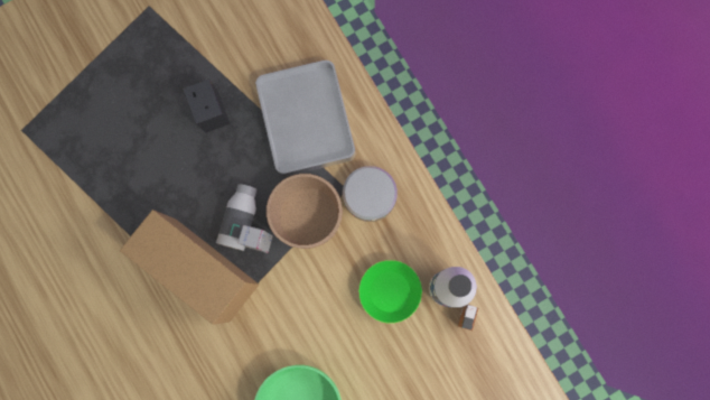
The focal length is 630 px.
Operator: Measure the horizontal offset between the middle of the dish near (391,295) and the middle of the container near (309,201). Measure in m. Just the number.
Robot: 0.18
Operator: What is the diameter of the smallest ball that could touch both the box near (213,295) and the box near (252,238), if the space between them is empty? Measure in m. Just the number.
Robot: 0.03
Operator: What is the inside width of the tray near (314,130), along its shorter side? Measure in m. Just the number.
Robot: 0.12
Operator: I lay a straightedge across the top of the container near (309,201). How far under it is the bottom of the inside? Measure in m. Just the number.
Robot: 0.06
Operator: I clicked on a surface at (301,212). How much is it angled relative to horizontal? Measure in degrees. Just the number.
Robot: 0
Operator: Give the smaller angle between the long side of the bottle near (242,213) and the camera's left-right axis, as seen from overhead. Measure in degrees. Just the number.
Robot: 75
